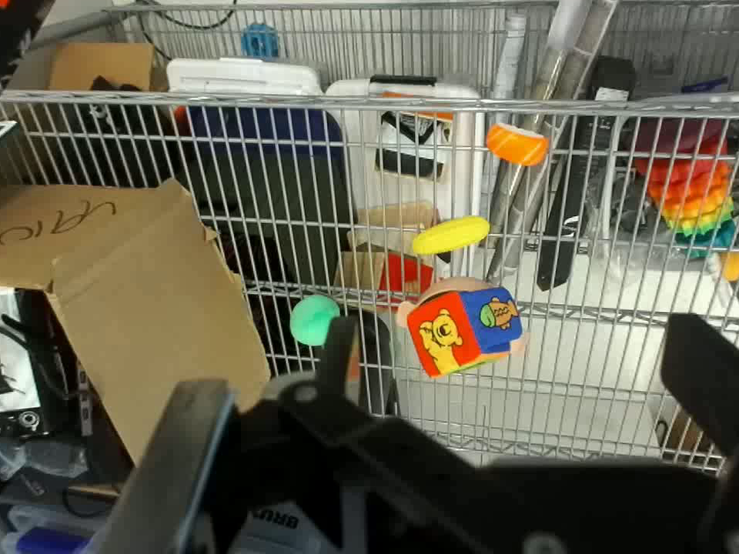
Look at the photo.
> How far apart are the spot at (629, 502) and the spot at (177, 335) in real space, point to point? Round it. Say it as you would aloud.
Sixty-nine centimetres
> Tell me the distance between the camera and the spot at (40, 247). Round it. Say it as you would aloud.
Sixty-two centimetres
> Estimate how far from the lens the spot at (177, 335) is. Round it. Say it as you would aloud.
Seventy-two centimetres
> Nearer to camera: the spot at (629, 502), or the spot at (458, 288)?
The spot at (629, 502)
